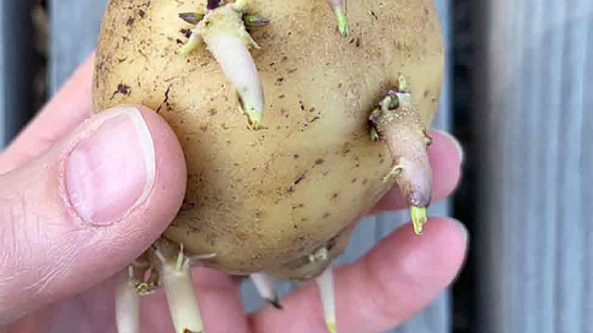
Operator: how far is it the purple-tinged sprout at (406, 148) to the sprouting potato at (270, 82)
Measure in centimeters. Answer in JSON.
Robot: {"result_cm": 2.3}
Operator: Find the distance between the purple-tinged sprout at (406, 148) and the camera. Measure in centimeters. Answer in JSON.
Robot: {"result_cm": 19.8}
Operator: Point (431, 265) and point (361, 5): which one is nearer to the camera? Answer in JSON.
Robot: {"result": "point (361, 5)"}
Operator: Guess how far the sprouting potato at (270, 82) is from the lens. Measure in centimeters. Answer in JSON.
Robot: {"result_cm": 20.2}
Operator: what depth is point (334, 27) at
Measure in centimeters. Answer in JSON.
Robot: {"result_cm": 20.6}
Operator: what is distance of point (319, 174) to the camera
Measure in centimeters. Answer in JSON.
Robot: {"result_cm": 20.8}
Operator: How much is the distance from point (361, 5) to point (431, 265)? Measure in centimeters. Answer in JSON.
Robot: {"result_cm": 8.2}
